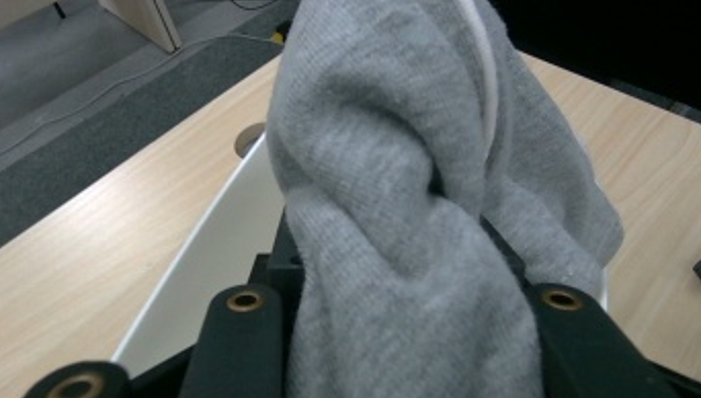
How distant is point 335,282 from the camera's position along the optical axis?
0.221 ft

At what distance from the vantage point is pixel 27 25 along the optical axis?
1853 mm

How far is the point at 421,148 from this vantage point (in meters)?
0.07

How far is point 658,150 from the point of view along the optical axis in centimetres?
36.5

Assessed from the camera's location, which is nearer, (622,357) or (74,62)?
(622,357)

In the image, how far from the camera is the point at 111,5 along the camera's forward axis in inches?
69.31

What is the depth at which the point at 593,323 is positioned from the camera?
7.0 centimetres

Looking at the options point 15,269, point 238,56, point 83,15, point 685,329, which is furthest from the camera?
point 83,15

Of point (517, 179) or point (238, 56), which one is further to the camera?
point (238, 56)

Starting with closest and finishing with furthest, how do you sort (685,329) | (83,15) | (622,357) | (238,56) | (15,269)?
(622,357), (685,329), (15,269), (238,56), (83,15)

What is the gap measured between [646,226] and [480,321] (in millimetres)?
327

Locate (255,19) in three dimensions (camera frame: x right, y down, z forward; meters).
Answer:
(-0.379, -0.713, 1.745)

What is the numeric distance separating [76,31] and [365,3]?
2.17m

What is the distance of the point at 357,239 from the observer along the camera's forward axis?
0.07 metres

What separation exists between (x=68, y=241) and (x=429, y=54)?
38.5 centimetres

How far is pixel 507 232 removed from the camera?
10.3 cm

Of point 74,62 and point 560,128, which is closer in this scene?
point 560,128

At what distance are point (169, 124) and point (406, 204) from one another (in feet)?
4.90

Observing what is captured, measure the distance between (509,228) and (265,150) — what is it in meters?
0.20

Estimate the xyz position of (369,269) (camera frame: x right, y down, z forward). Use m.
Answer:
(0.003, 0.011, 0.067)

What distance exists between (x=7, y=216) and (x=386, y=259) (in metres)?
1.53

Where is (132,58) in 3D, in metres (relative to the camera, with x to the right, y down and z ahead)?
(-0.829, -0.533, 1.650)

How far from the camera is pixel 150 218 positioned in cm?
36.8
